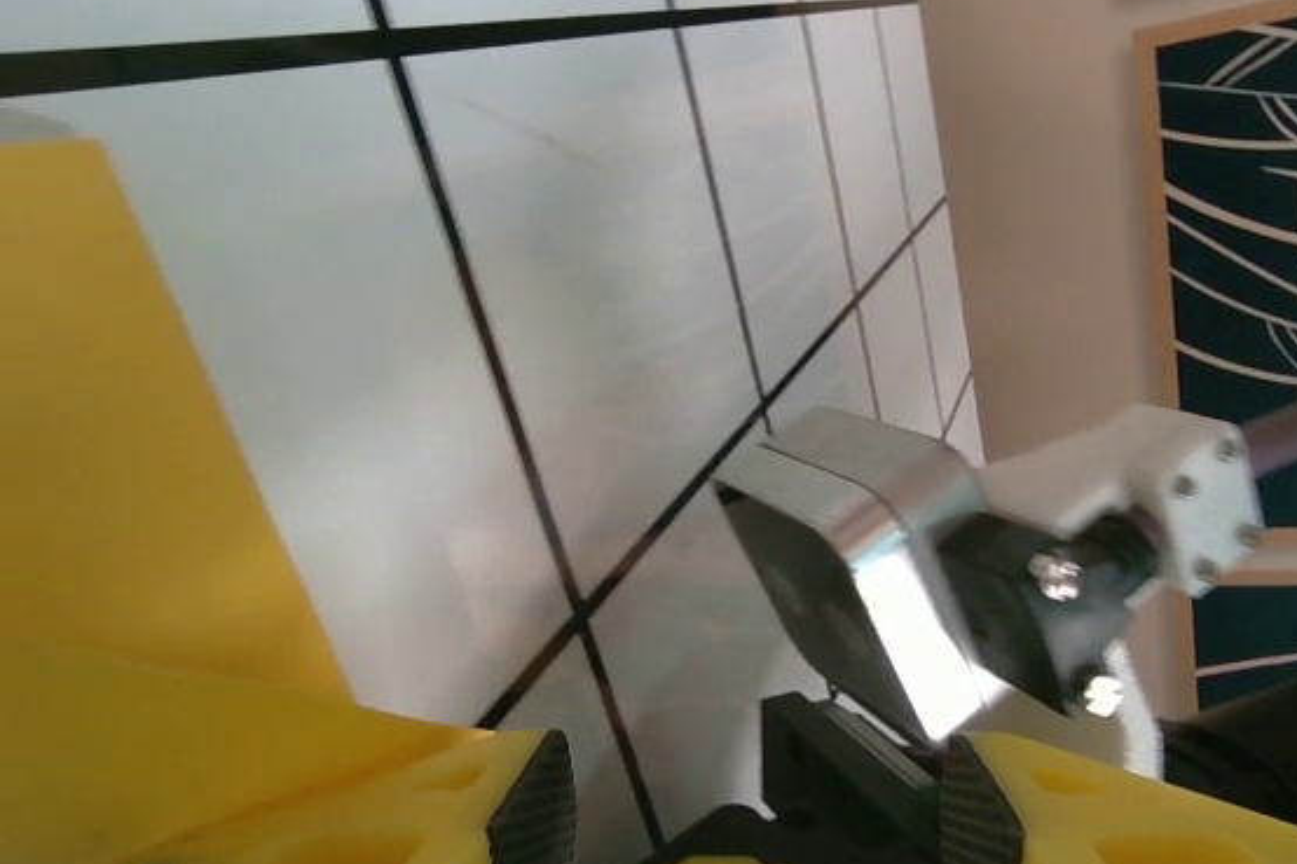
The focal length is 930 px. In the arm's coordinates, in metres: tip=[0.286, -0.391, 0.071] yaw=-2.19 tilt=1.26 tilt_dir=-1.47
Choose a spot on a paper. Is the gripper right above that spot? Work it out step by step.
Paper: at (118, 478)
Where the gripper would land: (321, 745)
Offset right in the image ≈ -0.032 m
Offset up in the image ≈ 0.030 m
Image right, in the arm's axes = (cos(yaw), sin(yaw)) = (cos(-2.19), sin(-2.19)) = (-0.580, -0.814)
Image up, in the arm's axes = (-sin(yaw), cos(yaw)) = (0.814, -0.580)
Move = offset right * image right + offset up * image up = -0.032 * (-0.580, -0.814) + 0.030 * (0.814, -0.580) = (0.043, 0.009) m
Goal = tip + move = (0.286, -0.391) + (0.043, 0.009) = (0.329, -0.382) m
Length of the move = sqrt(0.043^2 + 0.009^2) = 0.044 m
Lined up (within 0.02 m)? 0.044 >= 0.02, so no
